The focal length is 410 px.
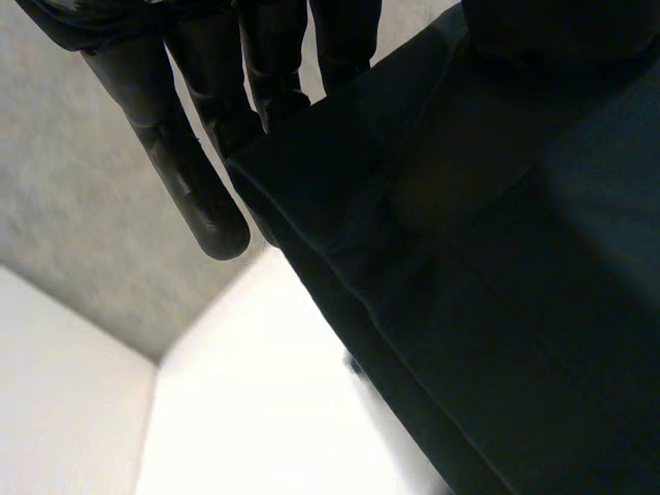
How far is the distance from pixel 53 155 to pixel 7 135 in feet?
0.193

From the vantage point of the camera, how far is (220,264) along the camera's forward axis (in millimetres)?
716

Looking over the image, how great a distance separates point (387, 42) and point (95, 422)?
72.5cm

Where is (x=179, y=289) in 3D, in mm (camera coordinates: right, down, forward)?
(-265, 67, 710)

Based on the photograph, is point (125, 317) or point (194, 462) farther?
point (125, 317)

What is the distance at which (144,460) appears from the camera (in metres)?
0.507

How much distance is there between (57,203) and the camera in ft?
2.024

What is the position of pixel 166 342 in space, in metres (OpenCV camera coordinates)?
(-0.297, 0.166, 0.728)

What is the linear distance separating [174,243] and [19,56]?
332 mm

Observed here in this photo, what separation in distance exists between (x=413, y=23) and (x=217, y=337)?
618 millimetres

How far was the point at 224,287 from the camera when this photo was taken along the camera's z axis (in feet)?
2.397

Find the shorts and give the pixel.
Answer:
[495, 310]

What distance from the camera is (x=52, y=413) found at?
47.8cm

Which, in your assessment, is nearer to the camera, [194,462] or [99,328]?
[194,462]

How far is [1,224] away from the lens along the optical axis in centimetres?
60.4

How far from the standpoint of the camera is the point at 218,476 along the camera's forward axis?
14.95 inches

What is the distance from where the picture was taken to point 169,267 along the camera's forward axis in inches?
27.32

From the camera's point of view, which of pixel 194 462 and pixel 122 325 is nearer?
pixel 194 462
